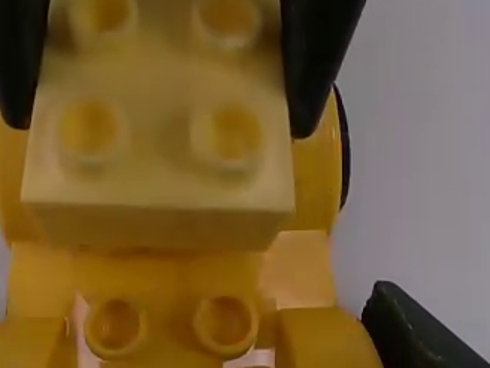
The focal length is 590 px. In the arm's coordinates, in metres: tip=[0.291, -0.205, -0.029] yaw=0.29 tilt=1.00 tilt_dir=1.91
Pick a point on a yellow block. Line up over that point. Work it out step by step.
Yellow block: at (159, 138)
Going straight down, the gripper lands at: (166, 322)
Gap right in the picture ~ 0.002 m
Gap up in the picture ~ 0.015 m
Picture right, in the arm's axes = (cos(yaw), sin(yaw)) = (cos(0.29), sin(0.29)) = (0.958, 0.286)
Picture up, in the arm's axes = (-sin(yaw), cos(yaw)) = (-0.286, 0.958)
Move = gap right * picture right + gap up * picture up = 0.002 * (0.958, 0.286) + 0.015 * (-0.286, 0.958) = (-0.002, 0.015) m
Goal = tip + move = (0.291, -0.205) + (-0.002, 0.015) = (0.289, -0.190) m
Distance to move = sqrt((-0.002)**2 + 0.015**2) = 0.015 m
Already lined up (within 0.02 m)? 0.015 < 0.02, so yes
